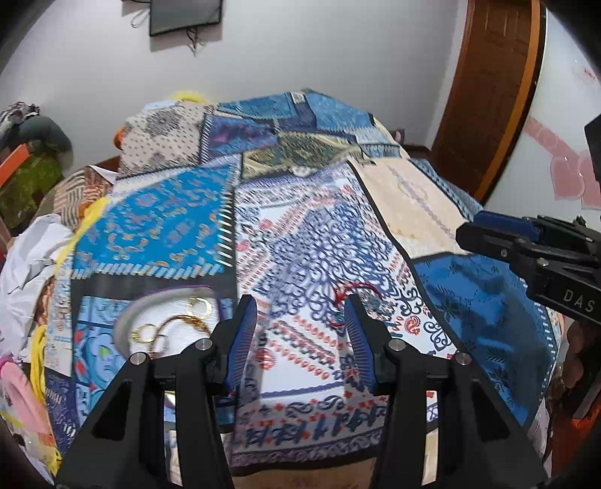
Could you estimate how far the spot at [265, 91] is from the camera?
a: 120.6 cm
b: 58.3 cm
a

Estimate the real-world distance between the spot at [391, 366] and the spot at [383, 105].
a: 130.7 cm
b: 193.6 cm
b

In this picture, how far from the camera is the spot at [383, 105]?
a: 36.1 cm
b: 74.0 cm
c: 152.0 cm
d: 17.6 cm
c

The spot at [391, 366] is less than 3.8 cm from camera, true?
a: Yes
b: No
b

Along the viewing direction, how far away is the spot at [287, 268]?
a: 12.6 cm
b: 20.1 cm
b

